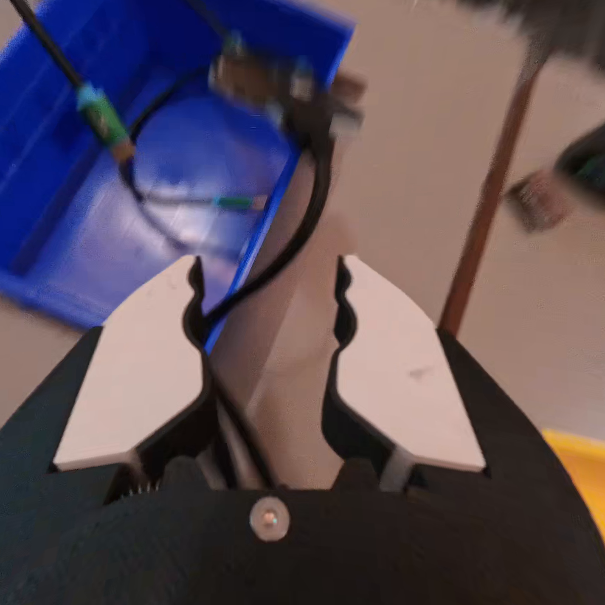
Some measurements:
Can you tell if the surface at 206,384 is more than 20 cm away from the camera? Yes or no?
No.
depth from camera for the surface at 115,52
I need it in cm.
I'd say 28.0 cm.
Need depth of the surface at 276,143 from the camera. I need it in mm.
Estimated at 338 mm.
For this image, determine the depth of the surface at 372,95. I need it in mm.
Estimated at 370 mm.
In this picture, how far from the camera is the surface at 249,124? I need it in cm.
Its depth is about 33.6 cm.
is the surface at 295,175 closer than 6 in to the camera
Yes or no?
No.
